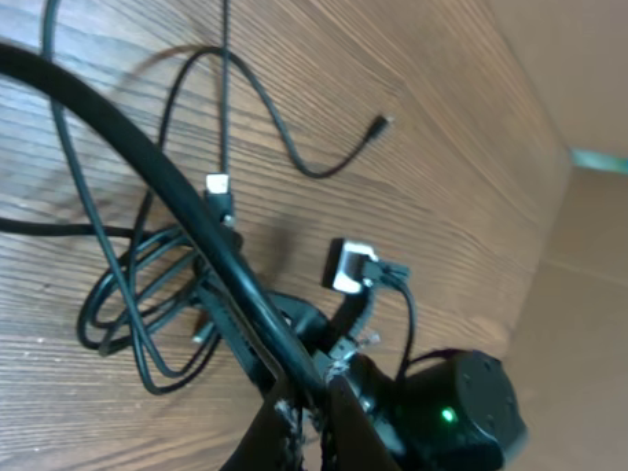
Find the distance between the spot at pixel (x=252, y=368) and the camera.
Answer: It's 302 mm away.
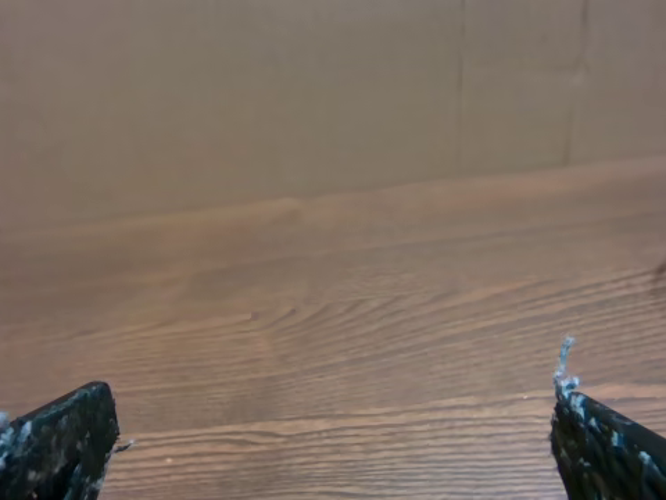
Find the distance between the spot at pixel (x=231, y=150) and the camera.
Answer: It's 590 mm away.
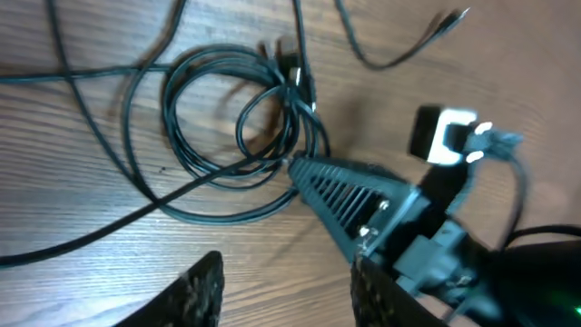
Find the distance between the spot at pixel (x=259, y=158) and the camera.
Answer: It's 258 mm away.
